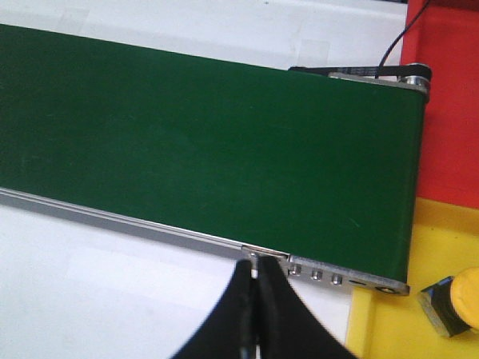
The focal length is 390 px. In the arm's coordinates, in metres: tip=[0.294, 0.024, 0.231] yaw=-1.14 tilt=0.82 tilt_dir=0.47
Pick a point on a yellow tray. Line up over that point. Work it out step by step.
Yellow tray: at (392, 335)
Spot straight below the gripper: (274, 336)
Error right in the image ≈ 0.090 m
Error up in the image ≈ 0.005 m
Image right, in the arm's axes = (cos(yaw), sin(yaw)) = (cos(-1.14), sin(-1.14)) = (0.418, -0.909)
Image up, in the arm's axes = (-sin(yaw), cos(yaw)) = (0.909, 0.418)
Move = error right · image right + error up · image up = 0.090 · (0.418, -0.909) + 0.005 · (0.909, 0.418) = (0.042, -0.080) m
New position = tip + move = (0.294, 0.024) + (0.042, -0.080) = (0.336, -0.056) m
Distance to move = √(0.042² + (-0.080)²) = 0.090 m
Lined up already (within 0.02 m)? 0.090 ≥ 0.02, so no
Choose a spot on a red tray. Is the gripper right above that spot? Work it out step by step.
Red tray: at (465, 44)
Spot straight below the gripper: (274, 336)
Error right in the image ≈ 0.204 m
Error up in the image ≈ 0.279 m
Image right, in the arm's axes = (cos(yaw), sin(yaw)) = (cos(-1.14), sin(-1.14)) = (0.418, -0.909)
Image up, in the arm's axes = (-sin(yaw), cos(yaw)) = (0.909, 0.418)
Move = error right · image right + error up · image up = 0.204 · (0.418, -0.909) + 0.279 · (0.909, 0.418) = (0.339, -0.069) m
New position = tip + move = (0.294, 0.024) + (0.339, -0.069) = (0.633, -0.045) m
Distance to move = √(0.339² + (-0.069)²) = 0.346 m
Lined up (within 0.02 m)? 0.346 ≥ 0.02, so no
